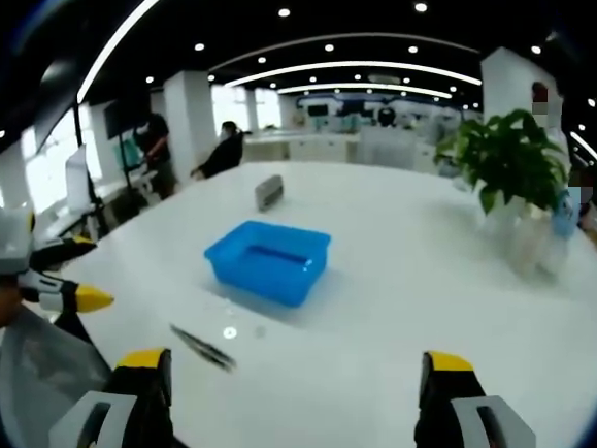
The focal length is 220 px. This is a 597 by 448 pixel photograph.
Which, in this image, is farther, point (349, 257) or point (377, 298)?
point (349, 257)

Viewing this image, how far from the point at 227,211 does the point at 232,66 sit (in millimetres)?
4368

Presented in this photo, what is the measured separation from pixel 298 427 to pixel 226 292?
227 millimetres

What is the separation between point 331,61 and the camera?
337.3cm

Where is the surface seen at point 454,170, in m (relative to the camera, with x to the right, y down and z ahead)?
(2.224, -0.818, 2.507)

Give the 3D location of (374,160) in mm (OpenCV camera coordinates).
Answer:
(555, -471, 1492)

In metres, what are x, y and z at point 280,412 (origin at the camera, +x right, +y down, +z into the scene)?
(-0.017, 0.182, 0.155)

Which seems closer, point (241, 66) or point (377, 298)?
point (377, 298)

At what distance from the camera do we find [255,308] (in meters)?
0.286

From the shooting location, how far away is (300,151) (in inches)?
105.36

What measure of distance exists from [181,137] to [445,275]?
4.029m

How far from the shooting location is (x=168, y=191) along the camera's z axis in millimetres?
2272

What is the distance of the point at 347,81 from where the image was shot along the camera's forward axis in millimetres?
4247

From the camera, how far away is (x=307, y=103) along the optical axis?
4.753 m

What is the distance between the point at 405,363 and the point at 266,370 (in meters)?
0.159

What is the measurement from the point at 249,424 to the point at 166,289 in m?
0.272

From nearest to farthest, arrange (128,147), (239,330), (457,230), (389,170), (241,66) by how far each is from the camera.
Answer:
(239,330), (457,230), (389,170), (128,147), (241,66)

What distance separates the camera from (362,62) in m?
3.090

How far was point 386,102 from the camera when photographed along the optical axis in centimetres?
398.1

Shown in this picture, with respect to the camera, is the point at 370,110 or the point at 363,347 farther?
the point at 370,110

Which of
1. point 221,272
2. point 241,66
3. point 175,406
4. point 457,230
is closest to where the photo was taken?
point 175,406

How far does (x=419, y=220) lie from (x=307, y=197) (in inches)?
12.79

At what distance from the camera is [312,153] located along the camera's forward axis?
2.617 m
